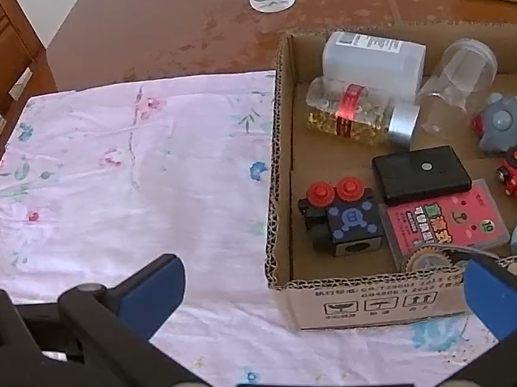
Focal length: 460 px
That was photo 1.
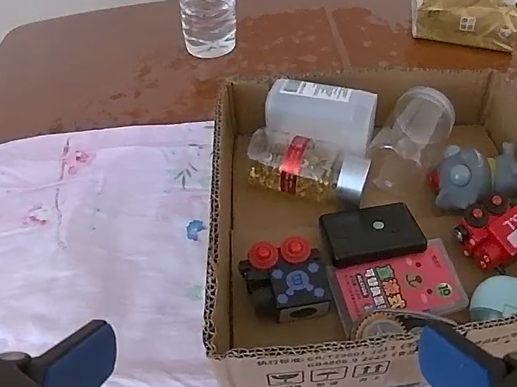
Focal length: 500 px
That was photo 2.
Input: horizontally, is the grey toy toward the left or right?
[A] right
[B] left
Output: [A]
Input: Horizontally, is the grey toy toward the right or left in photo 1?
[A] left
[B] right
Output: [B]
